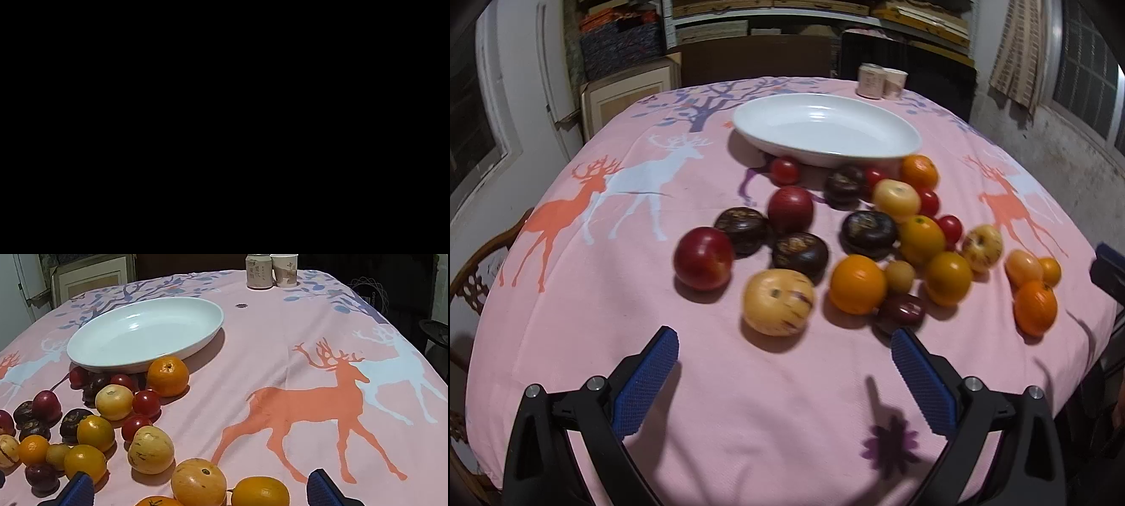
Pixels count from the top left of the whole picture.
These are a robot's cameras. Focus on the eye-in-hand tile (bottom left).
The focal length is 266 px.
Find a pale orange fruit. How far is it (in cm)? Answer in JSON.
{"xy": [198, 485], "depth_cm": 17.5}
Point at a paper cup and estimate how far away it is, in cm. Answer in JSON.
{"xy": [285, 270], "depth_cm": 56.8}
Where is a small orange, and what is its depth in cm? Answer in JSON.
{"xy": [260, 500], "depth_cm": 16.0}
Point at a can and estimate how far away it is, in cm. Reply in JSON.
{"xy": [259, 270], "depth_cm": 57.1}
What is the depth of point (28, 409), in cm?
28.9
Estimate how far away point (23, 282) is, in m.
1.30
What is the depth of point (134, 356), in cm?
37.9
